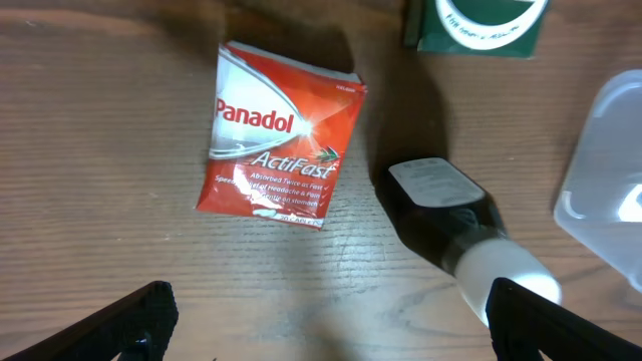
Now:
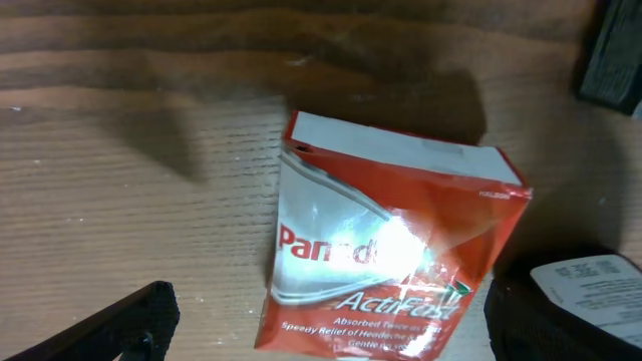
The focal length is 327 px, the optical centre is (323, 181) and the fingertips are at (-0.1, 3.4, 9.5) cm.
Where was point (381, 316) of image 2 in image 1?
[282, 173]
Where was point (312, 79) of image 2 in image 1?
[244, 23]
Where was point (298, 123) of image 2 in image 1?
[231, 40]
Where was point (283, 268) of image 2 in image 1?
[217, 131]
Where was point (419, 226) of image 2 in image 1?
[302, 103]
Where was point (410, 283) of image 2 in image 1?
[299, 146]
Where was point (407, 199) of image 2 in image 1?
[293, 84]
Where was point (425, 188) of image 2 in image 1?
[304, 78]
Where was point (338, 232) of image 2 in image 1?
[252, 103]
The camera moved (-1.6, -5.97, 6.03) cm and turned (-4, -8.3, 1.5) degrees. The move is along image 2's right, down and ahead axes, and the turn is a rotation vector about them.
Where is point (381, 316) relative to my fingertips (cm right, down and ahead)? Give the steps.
Match in image 1: (282, 173)
Lens distortion: small
Corrected for the turn = (282, 173) rotated by (4, 8.3, -1.5) degrees = (329, 151)
Disparity in y = 151 − 316 = -165 px
Pixels from centre = 151 − 181 = -30 px
Depth = (focal length × move down − pixels from centre × move ahead) ÷ disparity = (327 × (-5.97) − (-30) × 6.03) ÷ (-165) = (-1952.19 − (-180.9)) ÷ (-165) = -1771.29 ÷ (-165) = 10.7 cm
Right of the camera = (x − centre x) × depth ÷ focal length = (381 − 323) × 10.7 ÷ 327 = 1.9 cm
Down from the camera = (y − centre y) × depth ÷ focal length = (316 − 181) × 10.7 ÷ 327 = 4.4 cm
Offset = (right, down, depth) − fingertips = (1.9, 4.4, 10.7) − (-0.1, 3.4, 9.5) = (2.0, 1.0, 1.2) cm
Between the fingers? maybe
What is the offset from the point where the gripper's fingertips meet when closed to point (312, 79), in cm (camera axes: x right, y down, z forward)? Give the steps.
Match in image 1: (244, 23)
Lens distortion: small
Corrected for the turn = (244, 23) rotated by (4, 8.3, -1.5) degrees = (286, 0)
Disparity in y = 0 − 79 = -79 px
Pixels from centre = 0 − 181 = -181 px
Depth = (focal length × move down − pixels from centre × move ahead) ÷ disparity = (327 × (-5.97) − (-181) × 6.03) ÷ (-79) = (-1952.19 − (-1091.43)) ÷ (-79) = -860.76 ÷ (-79) = 10.9 cm
Right of the camera = (x − centre x) × depth ÷ focal length = (312 − 323) × 10.9 ÷ 327 = -0.4 cm
Down from the camera = (y − centre y) × depth ÷ focal length = (79 − 181) × 10.9 ÷ 327 = -3.4 cm
Offset = (right, down, depth) − fingertips = (-0.4, -3.4, 10.9) − (-0.1, 3.4, 9.5) = (-0.3, -6.8, 1.4) cm
Between the fingers? no
